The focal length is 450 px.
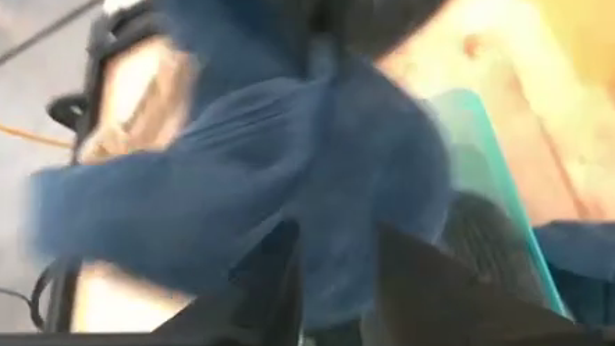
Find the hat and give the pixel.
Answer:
[298, 178]

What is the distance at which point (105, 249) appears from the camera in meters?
0.114

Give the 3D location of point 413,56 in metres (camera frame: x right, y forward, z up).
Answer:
(0.095, 0.405, 0.105)

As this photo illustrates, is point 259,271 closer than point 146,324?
Yes

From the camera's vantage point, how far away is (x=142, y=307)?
0.442 m

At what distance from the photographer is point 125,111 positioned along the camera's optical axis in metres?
0.579

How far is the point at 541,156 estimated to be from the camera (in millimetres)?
324

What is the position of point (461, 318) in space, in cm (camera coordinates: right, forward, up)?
(2.1, 6.3, -2.0)

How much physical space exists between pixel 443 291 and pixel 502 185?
0.840 feet

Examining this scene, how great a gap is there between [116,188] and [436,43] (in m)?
0.351

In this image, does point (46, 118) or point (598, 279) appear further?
point (46, 118)

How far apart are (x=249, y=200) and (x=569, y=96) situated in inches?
11.94

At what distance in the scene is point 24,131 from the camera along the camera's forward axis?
2.496 m

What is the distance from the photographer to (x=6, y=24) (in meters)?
3.247

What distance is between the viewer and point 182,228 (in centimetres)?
11.4

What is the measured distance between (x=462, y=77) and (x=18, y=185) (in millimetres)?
2550

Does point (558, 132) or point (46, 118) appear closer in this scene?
point (558, 132)

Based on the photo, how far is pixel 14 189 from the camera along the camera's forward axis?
2310 mm
